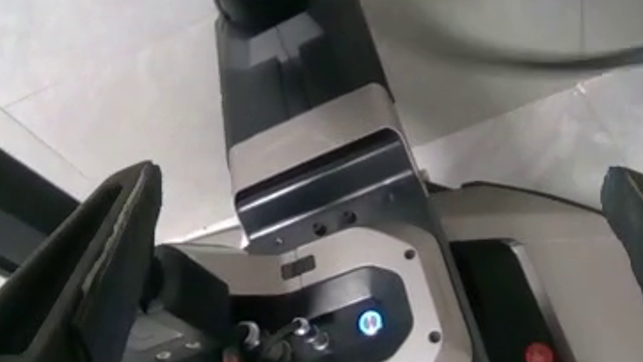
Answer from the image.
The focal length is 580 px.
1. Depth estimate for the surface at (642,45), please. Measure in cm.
around 86.1 centimetres
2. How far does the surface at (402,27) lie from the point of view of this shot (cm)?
around 79.8 centimetres
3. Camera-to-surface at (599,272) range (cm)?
around 55.3 centimetres
